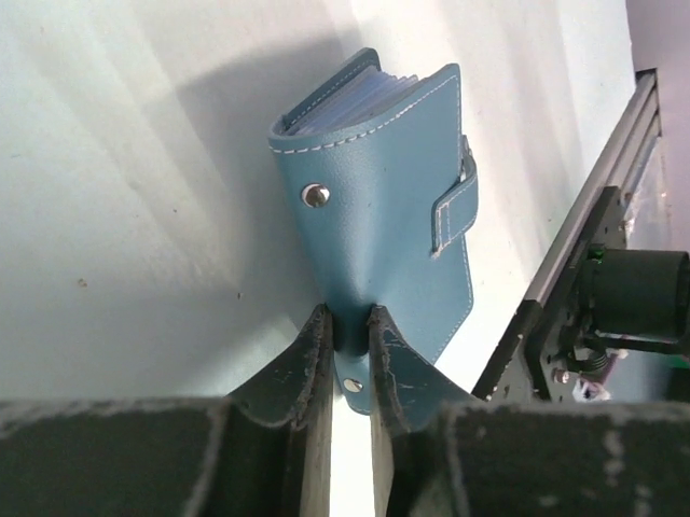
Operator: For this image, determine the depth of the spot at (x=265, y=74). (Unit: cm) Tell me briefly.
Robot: The spot at (x=265, y=74) is at a depth of 14.2 centimetres.
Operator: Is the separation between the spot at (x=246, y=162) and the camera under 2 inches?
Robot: No.
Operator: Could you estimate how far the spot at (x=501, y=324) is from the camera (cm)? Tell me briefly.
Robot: The estimated depth of the spot at (x=501, y=324) from the camera is 26.3 centimetres.
